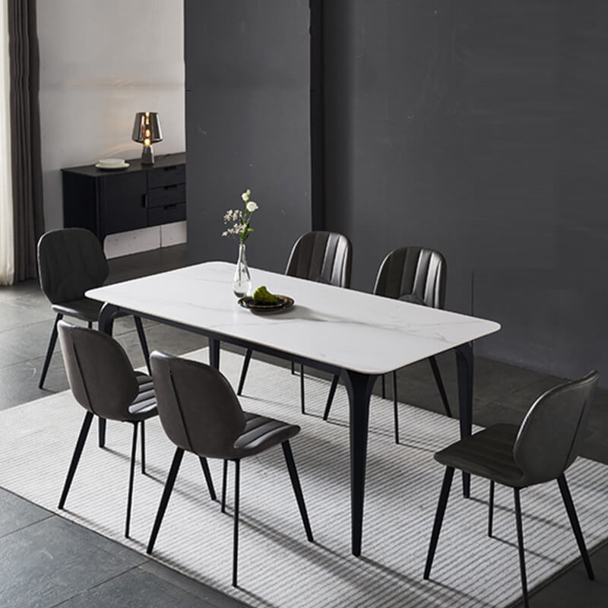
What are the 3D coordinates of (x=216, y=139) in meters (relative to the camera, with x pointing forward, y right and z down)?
(6.62, -0.57, -1.06)

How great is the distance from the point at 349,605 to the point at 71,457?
5.39ft

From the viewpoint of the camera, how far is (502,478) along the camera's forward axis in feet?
10.6

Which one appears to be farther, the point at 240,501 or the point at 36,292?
the point at 36,292

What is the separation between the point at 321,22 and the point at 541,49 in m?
1.43

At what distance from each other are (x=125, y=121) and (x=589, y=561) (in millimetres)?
5797

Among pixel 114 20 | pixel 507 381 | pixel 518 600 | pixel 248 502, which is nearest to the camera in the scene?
pixel 518 600

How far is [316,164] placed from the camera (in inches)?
243

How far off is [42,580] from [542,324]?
3063 millimetres

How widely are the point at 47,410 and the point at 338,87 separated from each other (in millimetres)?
2550

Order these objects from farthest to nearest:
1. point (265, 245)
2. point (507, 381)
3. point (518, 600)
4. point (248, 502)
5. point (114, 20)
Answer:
point (114, 20), point (265, 245), point (507, 381), point (248, 502), point (518, 600)

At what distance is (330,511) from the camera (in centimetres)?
394

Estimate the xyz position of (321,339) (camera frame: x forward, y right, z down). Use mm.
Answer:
(3820, 67, 132)

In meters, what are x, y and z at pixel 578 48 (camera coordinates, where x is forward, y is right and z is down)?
(5.05, 1.35, -1.26)

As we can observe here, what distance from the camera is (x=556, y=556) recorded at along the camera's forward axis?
361 centimetres

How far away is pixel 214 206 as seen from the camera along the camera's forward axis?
6.74 meters

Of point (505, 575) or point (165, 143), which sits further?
point (165, 143)

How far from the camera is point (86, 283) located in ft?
17.5

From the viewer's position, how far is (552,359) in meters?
5.46

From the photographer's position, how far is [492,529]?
3.79 m

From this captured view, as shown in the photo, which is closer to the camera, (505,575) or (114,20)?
(505,575)

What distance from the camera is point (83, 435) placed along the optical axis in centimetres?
399

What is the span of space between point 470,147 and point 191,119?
2.08 meters
